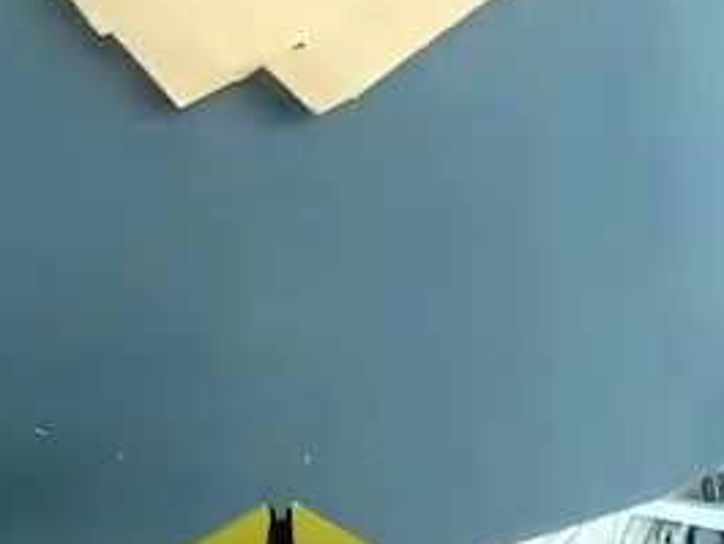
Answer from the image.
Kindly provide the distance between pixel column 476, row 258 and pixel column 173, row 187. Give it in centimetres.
15.3 cm.
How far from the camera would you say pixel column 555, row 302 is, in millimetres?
313 mm.
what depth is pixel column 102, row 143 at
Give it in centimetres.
21.6 cm.
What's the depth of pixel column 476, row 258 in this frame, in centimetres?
29.2 cm.
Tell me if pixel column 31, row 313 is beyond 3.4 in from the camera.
Yes.
